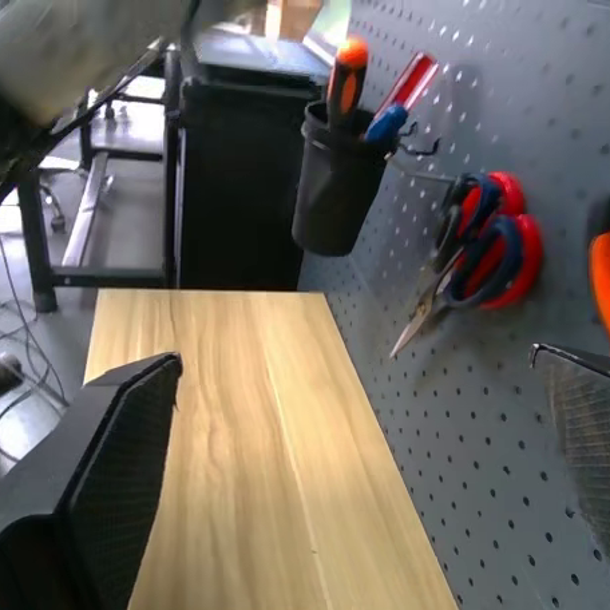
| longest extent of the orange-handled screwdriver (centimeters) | 6.1 |
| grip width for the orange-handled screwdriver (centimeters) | 2.4 |
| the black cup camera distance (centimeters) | 41.9 |
